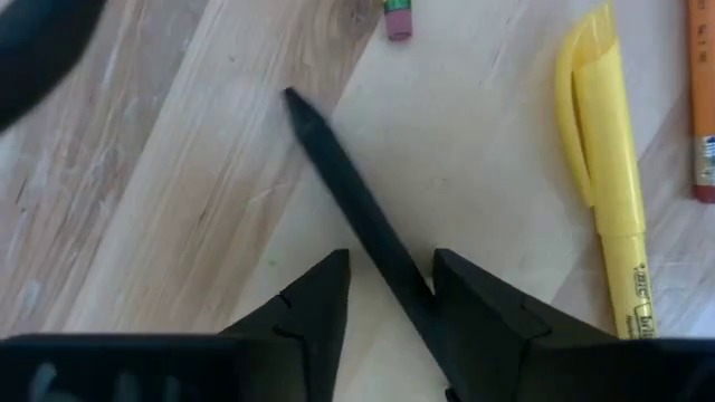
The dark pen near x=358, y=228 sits 9.9cm from the camera.
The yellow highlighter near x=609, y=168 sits 9.4cm from the camera.
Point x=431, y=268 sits 10.4cm from the camera.
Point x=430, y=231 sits 10.2cm from the camera.
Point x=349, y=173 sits 9.6cm from the camera.
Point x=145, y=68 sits 9.2cm from the camera.
